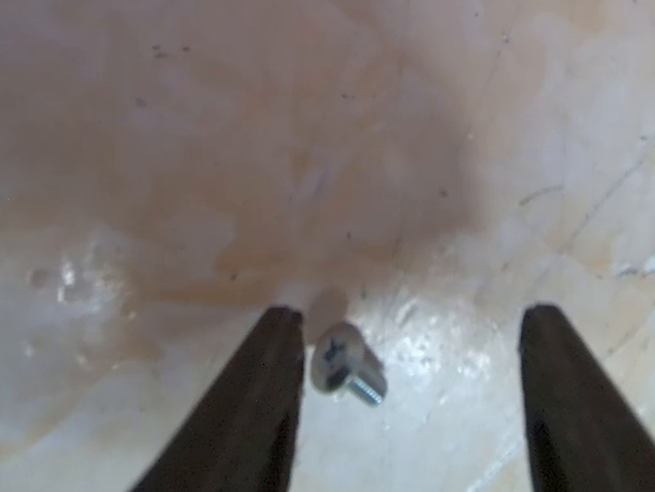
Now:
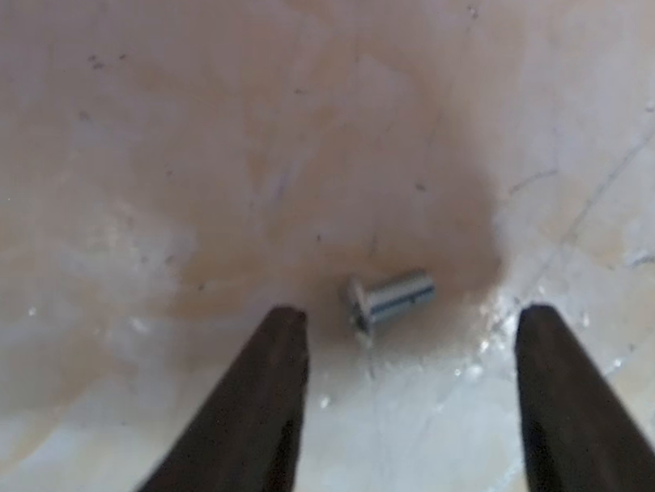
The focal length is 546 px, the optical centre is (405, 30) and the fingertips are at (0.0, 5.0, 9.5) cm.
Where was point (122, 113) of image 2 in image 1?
[178, 103]
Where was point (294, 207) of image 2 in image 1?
[329, 203]
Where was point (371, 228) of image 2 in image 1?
[396, 229]
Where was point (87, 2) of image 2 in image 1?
out of view
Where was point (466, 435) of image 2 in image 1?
[461, 428]
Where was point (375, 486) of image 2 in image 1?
[374, 476]
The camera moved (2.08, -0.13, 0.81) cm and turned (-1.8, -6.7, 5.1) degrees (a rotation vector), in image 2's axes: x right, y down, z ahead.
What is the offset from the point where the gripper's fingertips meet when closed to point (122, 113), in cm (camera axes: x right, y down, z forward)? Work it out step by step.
In image 1: (178, 103)
Lens distortion: small
Without the rotation = (178, 103) rotated by (1.8, 6.7, -5.1) degrees = (257, 99)
Disparity in x = 257 - 122 = 135 px
Pixels from centre = 257 - 405 = -148 px
Depth = (focal length * move right - pixels from centre * move ahead) / disparity = (546 * 2.08 - (-148) * 0.81) / 135 = (1135.68 - (-119.88)) / 135 = 1255.56 / 135 = 9.3 cm
Right of the camera = (x - centre x) * depth / focal length = (122 - 405) * 9.3 / 546 = -4.8 cm
Down from the camera = (y - centre y) * depth / focal length = (113 - 30) * 9.3 / 546 = 1.4 cm
Offset = (right, down, depth) - fingertips = (-4.8, 1.4, 9.3) - (0.0, 5.0, 9.5) = (-4.8, -3.6, -0.2) cm
Between the fingers? no
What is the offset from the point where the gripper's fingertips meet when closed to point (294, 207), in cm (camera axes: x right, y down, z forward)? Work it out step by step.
In image 1: (329, 203)
Lens distortion: small
Without the rotation = (329, 203) rotated by (1.8, 6.7, -5.1) degrees = (408, 186)
Disparity in x = 408 - 294 = 114 px
Pixels from centre = 408 - 405 = 3 px
Depth = (focal length * move right - pixels from centre * move ahead) / disparity = (546 * 2.08 - 3 * 0.81) / 114 = (1135.68 - 2.43) / 114 = 1133.25 / 114 = 9.9 cm
Right of the camera ≈ -2.0 cm
Down from the camera ≈ 3.0 cm
Offset = (right, down, depth) - fingertips = (-2.0, 3.0, 9.9) - (0.0, 5.0, 9.5) = (-2.0, -2.0, 0.4) cm
Between the fingers? maybe
